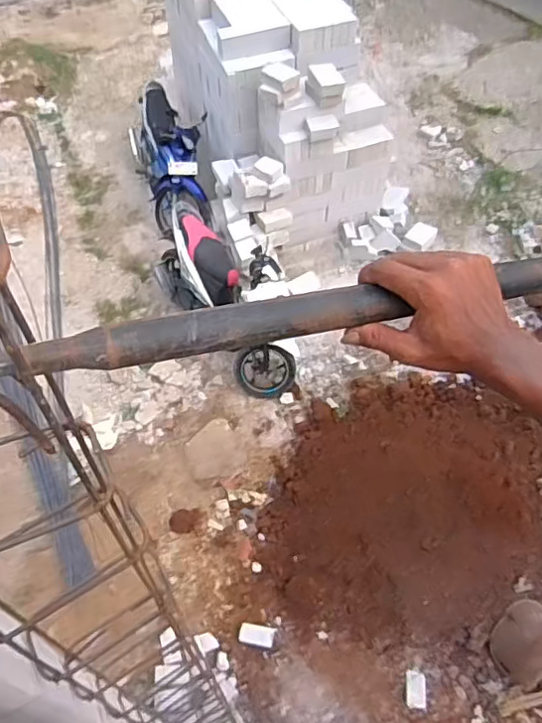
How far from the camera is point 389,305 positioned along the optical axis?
1.462ft

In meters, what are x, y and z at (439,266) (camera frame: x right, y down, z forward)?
(0.121, -0.071, 0.427)

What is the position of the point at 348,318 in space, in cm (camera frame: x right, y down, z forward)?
(5.8, -3.4, 43.7)

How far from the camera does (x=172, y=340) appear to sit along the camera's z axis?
0.395m

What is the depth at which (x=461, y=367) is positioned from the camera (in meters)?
0.437

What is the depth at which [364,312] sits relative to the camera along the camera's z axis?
1.450 feet

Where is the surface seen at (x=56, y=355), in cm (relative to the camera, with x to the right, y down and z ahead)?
(-13.6, -0.6, 37.5)

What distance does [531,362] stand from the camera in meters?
0.424

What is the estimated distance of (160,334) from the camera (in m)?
0.393

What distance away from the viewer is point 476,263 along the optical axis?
0.436 metres

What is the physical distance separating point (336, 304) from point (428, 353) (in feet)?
0.251

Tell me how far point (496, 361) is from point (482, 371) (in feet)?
0.039

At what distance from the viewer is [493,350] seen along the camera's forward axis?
426 mm

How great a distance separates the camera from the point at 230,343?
1.353 feet
